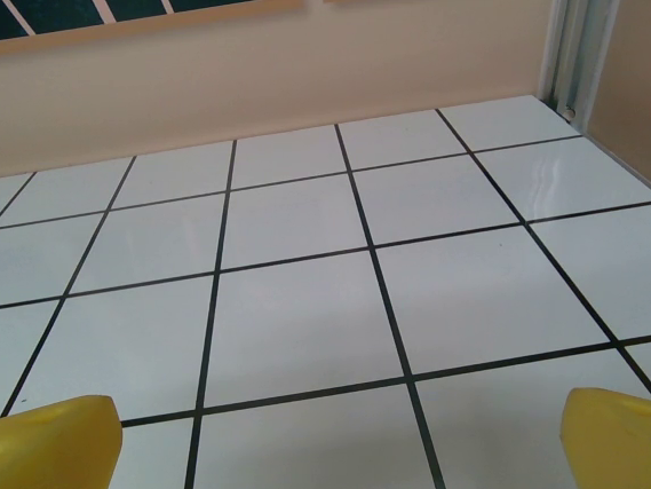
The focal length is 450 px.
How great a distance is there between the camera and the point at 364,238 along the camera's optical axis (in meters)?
0.300

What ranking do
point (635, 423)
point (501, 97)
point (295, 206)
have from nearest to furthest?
point (635, 423) → point (295, 206) → point (501, 97)

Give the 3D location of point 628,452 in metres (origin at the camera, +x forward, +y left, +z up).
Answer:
(0.072, -0.049, -0.034)

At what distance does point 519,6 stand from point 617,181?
0.701 ft

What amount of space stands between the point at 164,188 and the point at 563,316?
31.6 centimetres

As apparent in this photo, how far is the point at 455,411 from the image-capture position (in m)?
0.196

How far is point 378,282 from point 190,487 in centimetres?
14.2

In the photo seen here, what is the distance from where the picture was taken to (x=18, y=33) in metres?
0.408

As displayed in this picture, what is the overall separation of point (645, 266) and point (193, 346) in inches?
10.00

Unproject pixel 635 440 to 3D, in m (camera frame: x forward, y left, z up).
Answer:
(0.071, -0.049, -0.031)

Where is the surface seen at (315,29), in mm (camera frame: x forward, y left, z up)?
(426, 10, 202)

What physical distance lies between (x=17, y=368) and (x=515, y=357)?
10.33 inches

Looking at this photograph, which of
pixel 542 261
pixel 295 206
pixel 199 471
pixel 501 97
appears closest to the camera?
pixel 199 471

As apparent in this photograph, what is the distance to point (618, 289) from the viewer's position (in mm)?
239

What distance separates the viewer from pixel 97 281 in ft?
0.979

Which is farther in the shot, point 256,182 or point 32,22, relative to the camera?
point 32,22

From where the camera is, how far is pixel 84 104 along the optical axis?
445mm

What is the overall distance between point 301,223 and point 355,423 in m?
0.158

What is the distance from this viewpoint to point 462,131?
0.405 metres

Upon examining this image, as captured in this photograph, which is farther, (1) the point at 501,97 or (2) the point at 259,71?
(1) the point at 501,97

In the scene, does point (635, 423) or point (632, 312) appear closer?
point (635, 423)

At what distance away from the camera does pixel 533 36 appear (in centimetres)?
44.1

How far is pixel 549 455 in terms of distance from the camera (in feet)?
0.579
